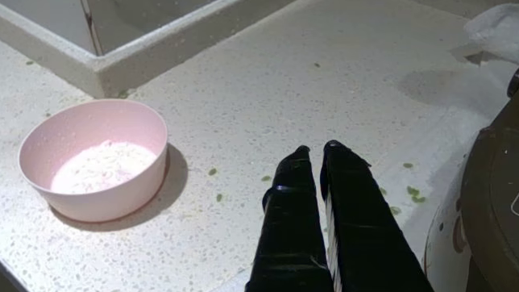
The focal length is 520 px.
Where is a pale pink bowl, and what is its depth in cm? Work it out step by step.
Pixel: (115, 120)
Endpoints: (18, 160), (166, 160)
Apparent size = 166 − 18 = 148 px
Actual size ≈ 12.3 cm
Depth = focal length × actual size / apparent size = 520 × 12.3 / 148 = 43.2 cm
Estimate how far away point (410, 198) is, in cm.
42.8
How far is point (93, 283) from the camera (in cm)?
38.2
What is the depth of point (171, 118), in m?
0.521
